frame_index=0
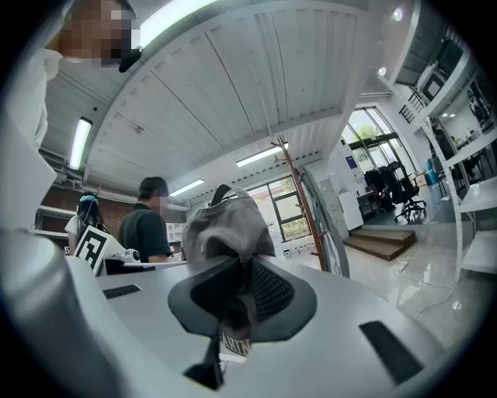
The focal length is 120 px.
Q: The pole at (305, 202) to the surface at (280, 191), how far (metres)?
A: around 3.41 m
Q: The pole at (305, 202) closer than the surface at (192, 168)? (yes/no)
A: yes
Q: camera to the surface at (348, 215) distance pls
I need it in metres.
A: around 2.76 m
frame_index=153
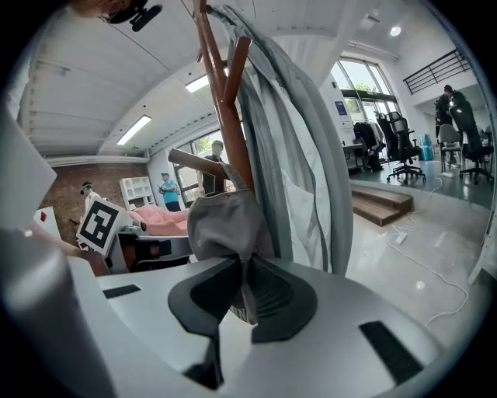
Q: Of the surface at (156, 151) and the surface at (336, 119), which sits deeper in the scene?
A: the surface at (156, 151)
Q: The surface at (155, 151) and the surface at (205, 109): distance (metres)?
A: around 2.32 m
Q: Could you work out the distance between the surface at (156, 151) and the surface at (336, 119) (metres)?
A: around 5.74 m
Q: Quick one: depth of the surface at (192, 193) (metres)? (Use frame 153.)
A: around 3.83 m
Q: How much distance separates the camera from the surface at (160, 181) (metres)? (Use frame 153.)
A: around 3.46 m
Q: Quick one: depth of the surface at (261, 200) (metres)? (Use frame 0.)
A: around 4.23 m
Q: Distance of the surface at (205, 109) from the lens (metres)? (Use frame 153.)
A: around 2.54 m
